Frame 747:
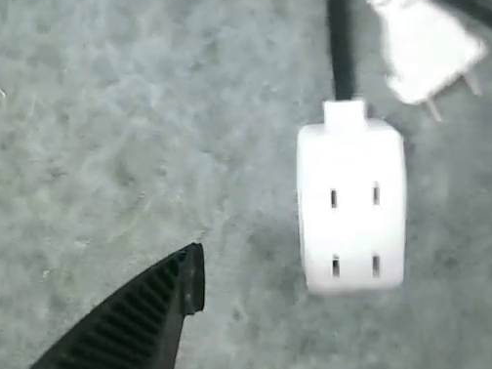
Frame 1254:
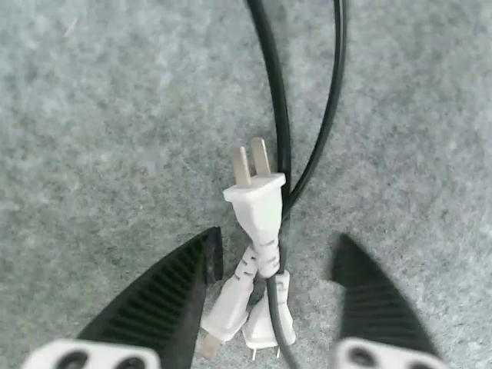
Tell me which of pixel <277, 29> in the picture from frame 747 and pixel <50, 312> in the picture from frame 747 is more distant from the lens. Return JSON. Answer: {"value": "pixel <50, 312> in the picture from frame 747"}
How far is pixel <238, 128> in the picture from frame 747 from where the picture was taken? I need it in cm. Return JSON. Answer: {"value_cm": 14}
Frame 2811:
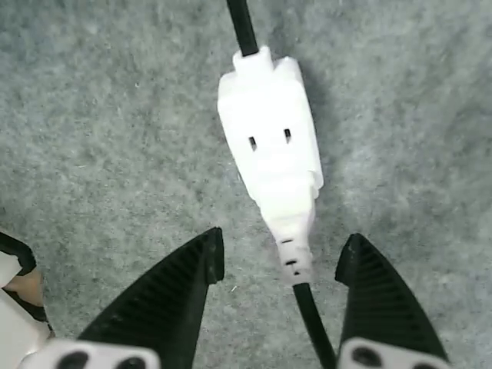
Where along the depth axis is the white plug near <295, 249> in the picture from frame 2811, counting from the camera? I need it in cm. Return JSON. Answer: {"value_cm": 12}
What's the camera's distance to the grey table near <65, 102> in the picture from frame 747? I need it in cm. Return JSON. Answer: {"value_cm": 14}
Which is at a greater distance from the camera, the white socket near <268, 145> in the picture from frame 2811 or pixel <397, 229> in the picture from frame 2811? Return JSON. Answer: {"value": "pixel <397, 229> in the picture from frame 2811"}
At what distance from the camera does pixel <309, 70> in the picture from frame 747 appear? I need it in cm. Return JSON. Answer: {"value_cm": 13}
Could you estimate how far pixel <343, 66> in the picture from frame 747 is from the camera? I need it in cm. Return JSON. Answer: {"value_cm": 13}
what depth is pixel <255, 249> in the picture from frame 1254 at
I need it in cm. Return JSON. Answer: {"value_cm": 13}
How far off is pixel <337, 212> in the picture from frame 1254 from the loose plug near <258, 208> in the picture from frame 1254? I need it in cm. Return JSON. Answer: {"value_cm": 5}
